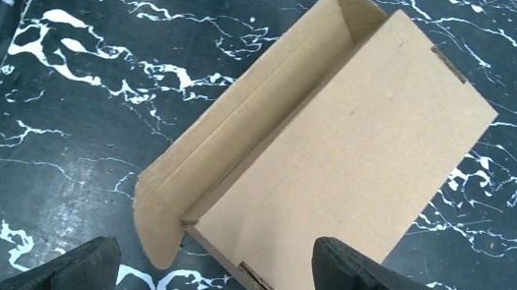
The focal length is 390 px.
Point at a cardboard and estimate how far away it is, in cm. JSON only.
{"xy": [341, 133], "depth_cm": 21.5}
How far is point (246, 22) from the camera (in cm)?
26.9
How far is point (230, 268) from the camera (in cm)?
22.0
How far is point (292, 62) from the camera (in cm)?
25.1
